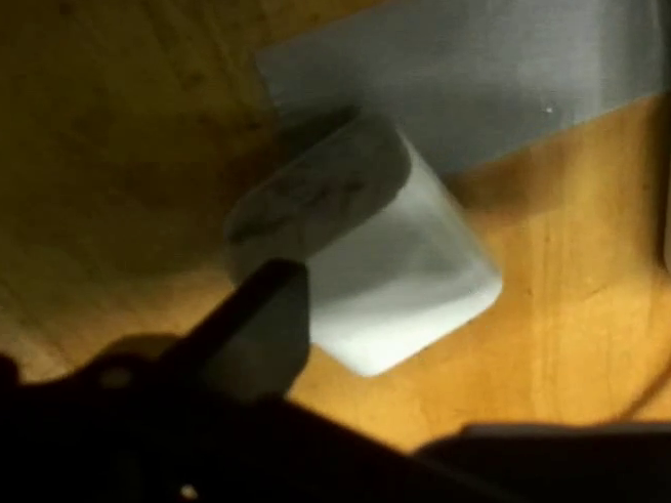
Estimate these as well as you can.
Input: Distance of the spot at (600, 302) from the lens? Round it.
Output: 22 cm from the camera.
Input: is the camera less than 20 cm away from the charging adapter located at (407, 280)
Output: yep
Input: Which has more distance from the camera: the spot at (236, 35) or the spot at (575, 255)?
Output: The spot at (575, 255).
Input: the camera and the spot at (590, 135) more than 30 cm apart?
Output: nope
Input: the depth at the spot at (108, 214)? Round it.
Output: About 15 cm.
